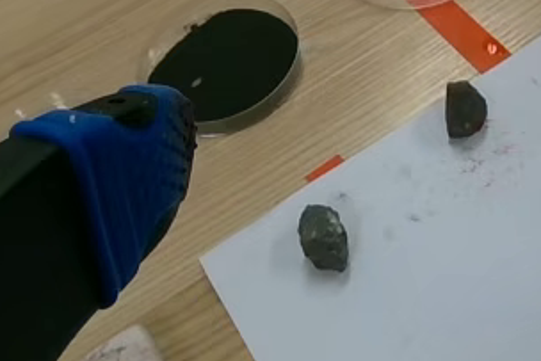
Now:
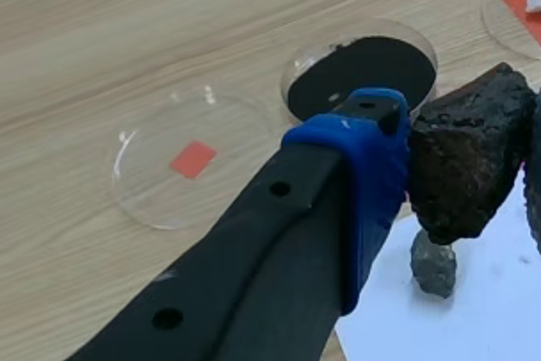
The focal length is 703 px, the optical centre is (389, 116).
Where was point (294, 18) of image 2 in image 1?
[141, 2]
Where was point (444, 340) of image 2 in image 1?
[345, 316]
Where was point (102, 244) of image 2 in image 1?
out of view
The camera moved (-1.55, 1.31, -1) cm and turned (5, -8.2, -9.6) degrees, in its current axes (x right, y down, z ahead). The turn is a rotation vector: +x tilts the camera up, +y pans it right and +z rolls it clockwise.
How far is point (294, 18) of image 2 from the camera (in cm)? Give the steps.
Same point in image 1: (141, 2)
Lens distortion: small
Without the rotation = (141, 2) rotated by (-5, 8.2, 9.6) degrees = (267, 38)
Shift in x = 267 - 294 = -27 px
Pixels from centre = 267 - 389 = -122 px
Depth = (focal length × move right - pixels from centre × move ahead) / shift = (703 × (-1.55) - (-122) × (-1)) / (-27) = (-1089.65 - 122) / (-27) = -1211.65 / (-27) = 44.9 cm
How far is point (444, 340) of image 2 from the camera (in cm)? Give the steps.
Same point in image 1: (345, 316)
Lens distortion: small
Without the rotation = (345, 316) rotated by (-5, 8.2, 9.6) degrees = (407, 381)
Shift in y = 381 - 340 = 41 px
Pixels from centre = 381 - 116 = 265 px
Depth = (focal length × move down - pixels from centre × move ahead) / shift = (703 × 1.31 - 265 × (-1)) / 41 = (920.93 - (-265)) / 41 = 1185.93 / 41 = 28.9 cm
